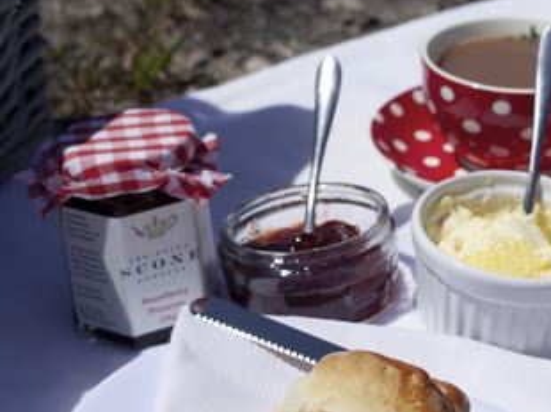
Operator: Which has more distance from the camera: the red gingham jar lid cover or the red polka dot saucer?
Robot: The red polka dot saucer.
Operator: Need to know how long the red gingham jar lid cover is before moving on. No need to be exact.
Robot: It measures roughly 87 millimetres.
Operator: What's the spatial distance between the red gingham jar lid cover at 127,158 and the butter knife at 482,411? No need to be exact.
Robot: My estimate is 186 millimetres.
